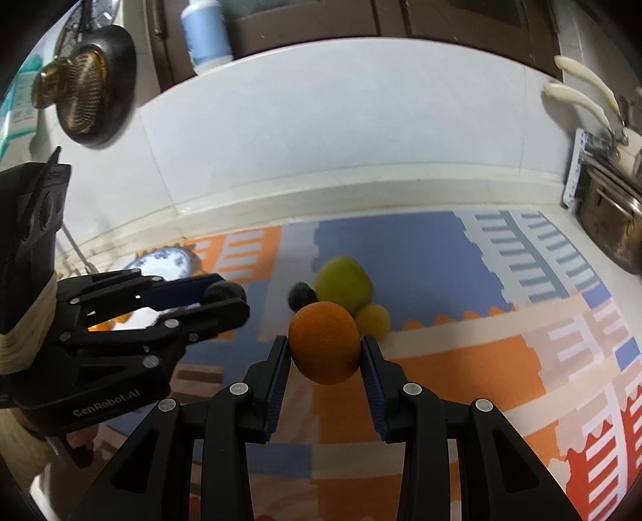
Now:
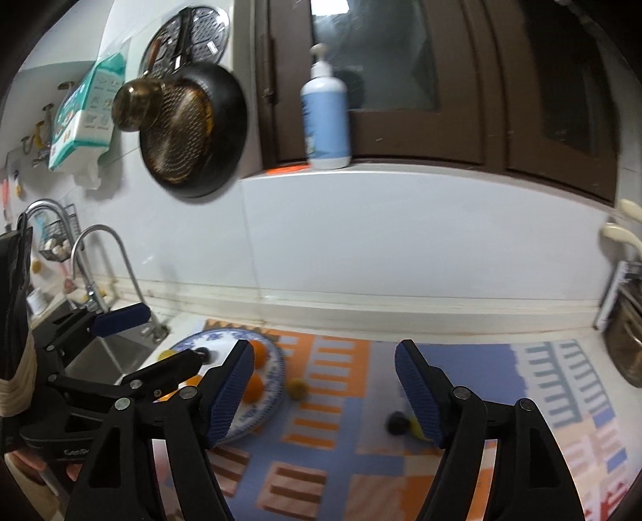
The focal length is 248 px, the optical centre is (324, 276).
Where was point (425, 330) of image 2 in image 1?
[344, 207]
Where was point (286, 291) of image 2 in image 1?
[197, 199]
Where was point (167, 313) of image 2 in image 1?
[108, 264]
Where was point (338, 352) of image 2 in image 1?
[248, 243]
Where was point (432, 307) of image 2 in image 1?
[347, 179]
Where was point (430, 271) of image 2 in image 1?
[333, 138]
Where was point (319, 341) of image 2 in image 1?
[231, 237]
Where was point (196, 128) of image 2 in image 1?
[95, 79]
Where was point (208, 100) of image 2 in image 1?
[101, 54]
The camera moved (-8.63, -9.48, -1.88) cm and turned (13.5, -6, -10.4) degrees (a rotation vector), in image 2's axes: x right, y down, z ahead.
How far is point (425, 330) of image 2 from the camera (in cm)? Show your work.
Match in image 1: (344, 207)
Lens distortion: too large to triangulate
Depth ~ 36.8 cm
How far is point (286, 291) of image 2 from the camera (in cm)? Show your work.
Match in image 1: (197, 199)
Lens distortion: too large to triangulate
Depth ~ 40.8 cm
